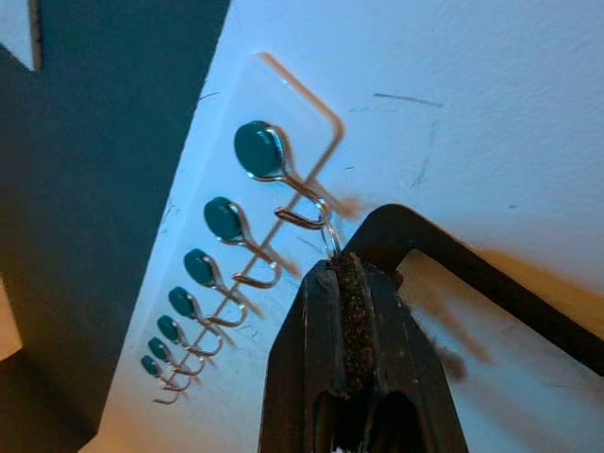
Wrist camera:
Depth estimate for the point at [545, 314], please.
Answer: 9.8cm
Depth estimate for the point at [92, 127], please.
Answer: 19.2cm
Depth estimate for the point at [284, 23], please.
Answer: 10.9cm
